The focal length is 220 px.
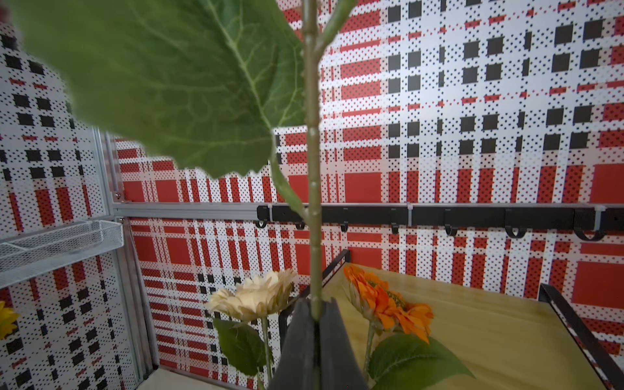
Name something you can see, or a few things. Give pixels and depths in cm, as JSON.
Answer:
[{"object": "cream sunflower", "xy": [253, 297], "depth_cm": 21.3}]

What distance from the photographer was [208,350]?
623mm

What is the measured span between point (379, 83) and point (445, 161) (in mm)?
166

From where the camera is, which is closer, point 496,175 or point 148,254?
point 496,175

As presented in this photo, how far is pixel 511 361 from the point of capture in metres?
0.213

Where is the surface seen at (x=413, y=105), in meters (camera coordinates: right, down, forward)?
(0.168, -0.135, 0.368)

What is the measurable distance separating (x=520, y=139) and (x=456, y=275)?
0.236 metres

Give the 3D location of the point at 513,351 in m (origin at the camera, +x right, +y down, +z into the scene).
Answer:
(0.205, 0.153, 0.223)

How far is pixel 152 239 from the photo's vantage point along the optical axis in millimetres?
592

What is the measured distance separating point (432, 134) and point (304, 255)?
0.332m

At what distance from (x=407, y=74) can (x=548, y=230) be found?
32.6 centimetres

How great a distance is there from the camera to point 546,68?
1.030ft

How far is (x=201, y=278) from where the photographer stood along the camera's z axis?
577 mm

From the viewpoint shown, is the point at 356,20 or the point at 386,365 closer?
the point at 386,365

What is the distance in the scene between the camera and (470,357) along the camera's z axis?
0.219 metres

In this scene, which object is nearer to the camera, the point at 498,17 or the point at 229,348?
the point at 229,348

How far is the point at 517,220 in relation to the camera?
12.70 inches

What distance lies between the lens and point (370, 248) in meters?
0.438
